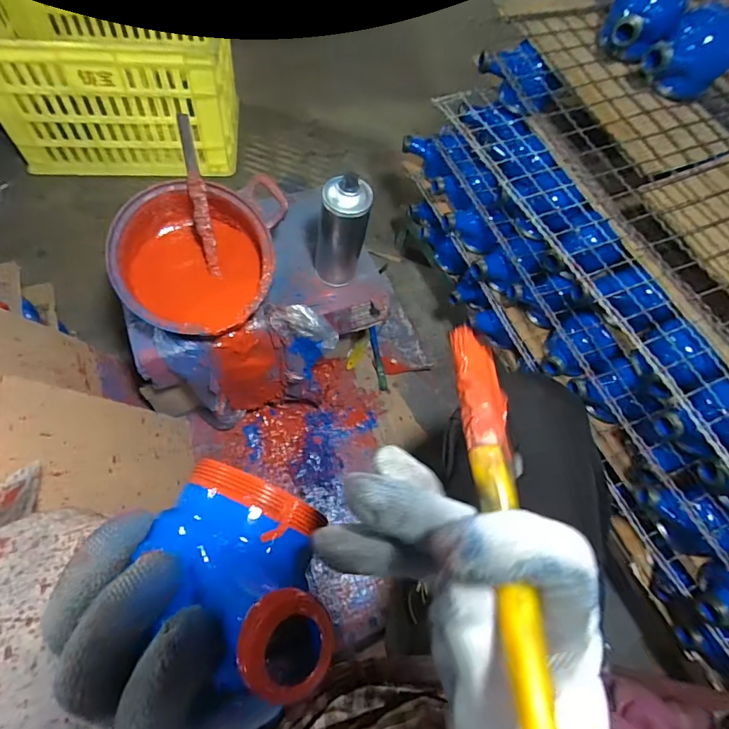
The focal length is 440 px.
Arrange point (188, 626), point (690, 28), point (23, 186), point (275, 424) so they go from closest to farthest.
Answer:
point (188, 626), point (690, 28), point (275, 424), point (23, 186)

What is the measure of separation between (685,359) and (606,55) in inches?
17.03

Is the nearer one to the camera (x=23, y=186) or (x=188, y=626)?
(x=188, y=626)

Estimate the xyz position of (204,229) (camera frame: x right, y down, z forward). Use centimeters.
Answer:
(-21.6, -18.2, 57.0)

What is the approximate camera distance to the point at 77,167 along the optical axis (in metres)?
1.044

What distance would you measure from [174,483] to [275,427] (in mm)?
195

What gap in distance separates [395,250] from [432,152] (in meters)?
0.290

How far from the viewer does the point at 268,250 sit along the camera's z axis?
57.4cm

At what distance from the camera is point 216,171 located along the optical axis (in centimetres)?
110.4

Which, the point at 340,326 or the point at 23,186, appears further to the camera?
the point at 23,186

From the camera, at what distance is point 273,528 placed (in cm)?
19.9

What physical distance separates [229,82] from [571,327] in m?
0.993

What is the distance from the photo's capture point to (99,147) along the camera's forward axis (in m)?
1.015

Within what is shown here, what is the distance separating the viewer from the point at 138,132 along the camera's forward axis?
3.258 feet

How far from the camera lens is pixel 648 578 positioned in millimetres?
692

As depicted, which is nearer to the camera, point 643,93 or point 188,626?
point 188,626

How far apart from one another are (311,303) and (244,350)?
0.123 meters

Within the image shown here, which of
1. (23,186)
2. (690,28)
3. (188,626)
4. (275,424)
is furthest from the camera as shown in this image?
(23,186)

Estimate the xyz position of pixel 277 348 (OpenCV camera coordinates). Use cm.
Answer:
(-12.9, -2.4, 63.4)

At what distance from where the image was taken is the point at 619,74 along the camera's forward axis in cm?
60.8

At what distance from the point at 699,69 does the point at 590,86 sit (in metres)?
0.126

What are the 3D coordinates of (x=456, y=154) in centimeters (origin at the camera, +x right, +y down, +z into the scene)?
(16.5, -38.5, 80.0)

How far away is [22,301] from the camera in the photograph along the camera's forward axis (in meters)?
0.700
